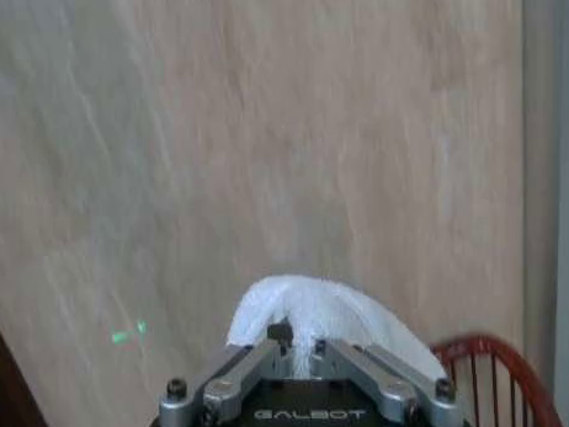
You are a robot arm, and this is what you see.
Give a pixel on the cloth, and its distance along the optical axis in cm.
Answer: <309, 314>, 19.5 cm
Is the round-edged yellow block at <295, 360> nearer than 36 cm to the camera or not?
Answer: No round-edged yellow block in view
